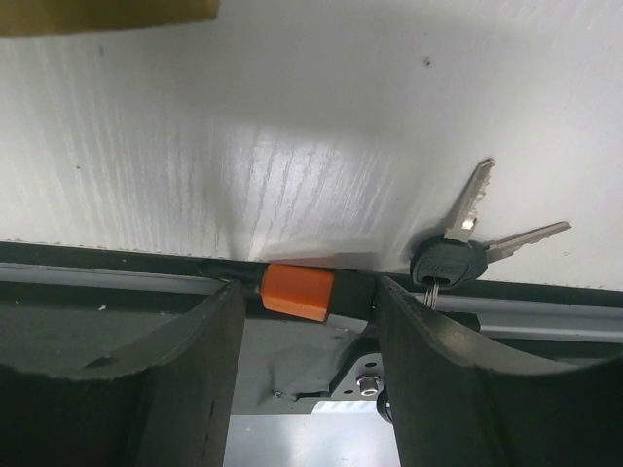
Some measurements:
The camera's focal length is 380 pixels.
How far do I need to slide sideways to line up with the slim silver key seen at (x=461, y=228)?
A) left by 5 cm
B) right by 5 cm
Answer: B
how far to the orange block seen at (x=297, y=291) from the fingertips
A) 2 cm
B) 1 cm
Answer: B
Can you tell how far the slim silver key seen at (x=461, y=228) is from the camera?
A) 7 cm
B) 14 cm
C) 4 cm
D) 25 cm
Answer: B
